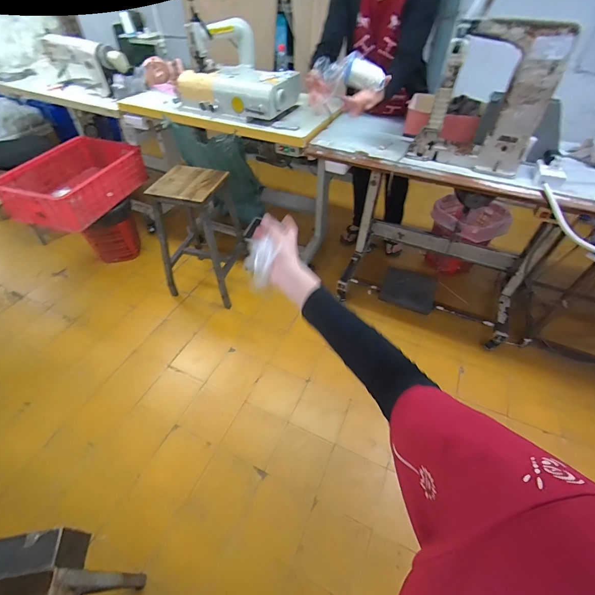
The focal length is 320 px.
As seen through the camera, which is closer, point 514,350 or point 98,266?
point 514,350

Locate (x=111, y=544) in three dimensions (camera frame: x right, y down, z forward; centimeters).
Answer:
(-55.2, 73.6, 94.7)

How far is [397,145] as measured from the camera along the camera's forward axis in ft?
4.036

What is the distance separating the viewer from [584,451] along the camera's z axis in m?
1.181

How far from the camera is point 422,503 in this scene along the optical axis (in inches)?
11.95

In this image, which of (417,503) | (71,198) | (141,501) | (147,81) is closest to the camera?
(417,503)

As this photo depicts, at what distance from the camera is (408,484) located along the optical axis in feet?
1.036

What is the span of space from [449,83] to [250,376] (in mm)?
1279

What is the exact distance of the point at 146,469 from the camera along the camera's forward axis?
43.58 inches

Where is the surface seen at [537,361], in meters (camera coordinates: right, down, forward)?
(1.067, 0.284, 1.424)

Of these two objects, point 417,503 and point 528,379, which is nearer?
point 417,503

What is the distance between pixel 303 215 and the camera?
198.7 centimetres

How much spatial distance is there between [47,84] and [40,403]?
1625mm

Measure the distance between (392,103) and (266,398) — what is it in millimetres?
1390

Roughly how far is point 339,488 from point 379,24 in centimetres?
163.7

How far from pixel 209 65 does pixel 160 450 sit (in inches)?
60.45

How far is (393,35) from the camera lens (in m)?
1.122

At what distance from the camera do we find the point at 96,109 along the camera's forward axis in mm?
1644

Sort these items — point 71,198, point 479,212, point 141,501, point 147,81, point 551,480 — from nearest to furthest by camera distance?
point 551,480 → point 141,501 → point 71,198 → point 147,81 → point 479,212

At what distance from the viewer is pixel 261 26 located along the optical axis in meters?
1.842

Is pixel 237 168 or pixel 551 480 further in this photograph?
pixel 237 168

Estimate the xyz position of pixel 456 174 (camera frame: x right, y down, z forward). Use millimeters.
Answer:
(574, -445, 1152)

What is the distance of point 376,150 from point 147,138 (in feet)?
4.431
